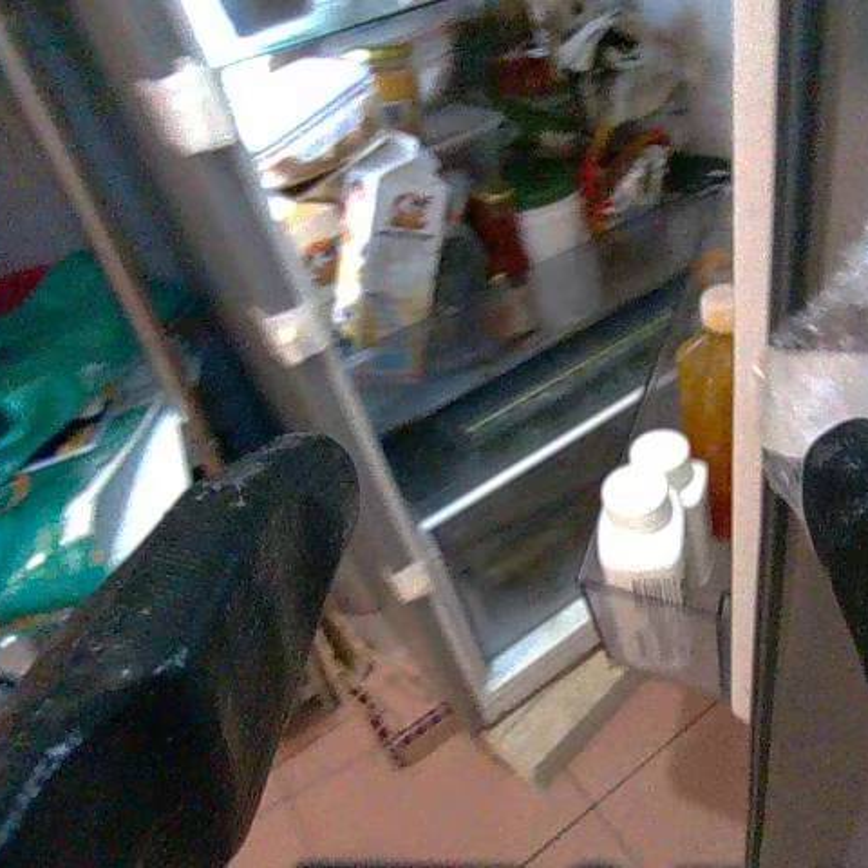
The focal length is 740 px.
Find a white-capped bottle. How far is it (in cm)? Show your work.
Pixel: (642, 516)
Edge pixels: (639, 594), (642, 470)
Size in pixels = √((642 − 639)² + (594 − 470)²) = 124 px
Real size ≈ 7.9 cm
Depth = focal length × real size ÷ size in pixels = 740 × 7.9 ÷ 124 = 47.1 cm
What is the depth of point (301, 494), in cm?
8.2
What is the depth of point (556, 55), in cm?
79.1
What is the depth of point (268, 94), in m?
0.606
